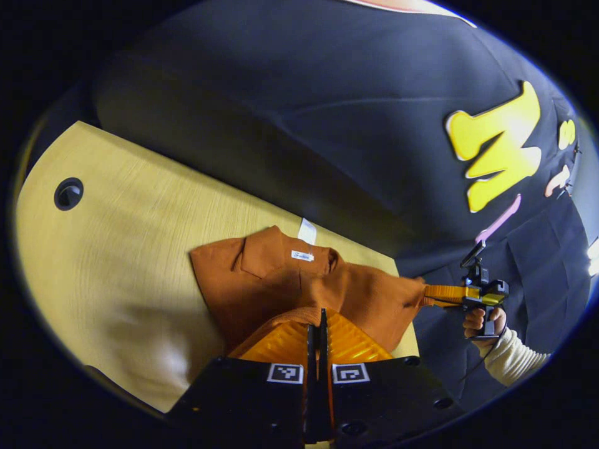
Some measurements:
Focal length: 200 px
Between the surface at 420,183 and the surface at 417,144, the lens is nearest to the surface at 417,144.
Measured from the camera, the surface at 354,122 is 21.9 centimetres away.
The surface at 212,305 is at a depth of 19.6 centimetres.
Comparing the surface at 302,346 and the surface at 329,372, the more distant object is the surface at 302,346.
